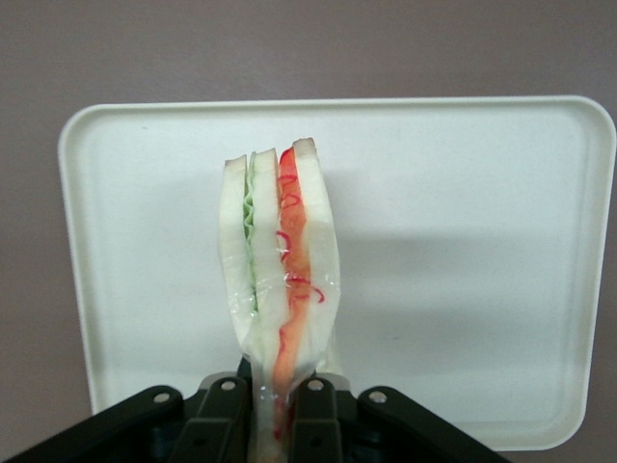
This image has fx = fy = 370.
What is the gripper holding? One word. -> Sandwich
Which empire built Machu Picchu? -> The Inca Empire
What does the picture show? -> A black gripper holds a clear-wrapped sandwich with green and orange-red fillings above a white tray.
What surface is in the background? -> A plain greyish-brown surface
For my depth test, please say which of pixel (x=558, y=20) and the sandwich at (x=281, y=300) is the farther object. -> pixel (x=558, y=20)
